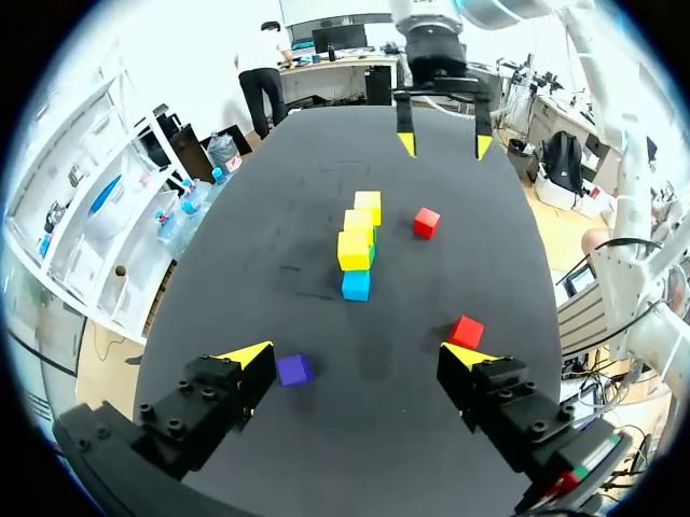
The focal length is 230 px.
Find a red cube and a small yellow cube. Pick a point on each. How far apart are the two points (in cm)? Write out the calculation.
Red cube: at (427, 220), depth ≈ 30.9 cm
Small yellow cube: at (358, 220), depth ≈ 24.2 cm
Gap in the image plane ≈ 10.1 cm
Depth gap = 30.9 - 24.2 = 6.7 cm
Straight-line distance = sqrt(gap in the image plane^2 + depth gap^2) = sqrt(10.1^2 + 6.7^2) = 12.1 cm
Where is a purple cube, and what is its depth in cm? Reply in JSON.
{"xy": [293, 368], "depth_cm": 22.3}
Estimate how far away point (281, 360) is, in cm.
22.8
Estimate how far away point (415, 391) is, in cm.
22.3
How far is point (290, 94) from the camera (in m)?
2.554
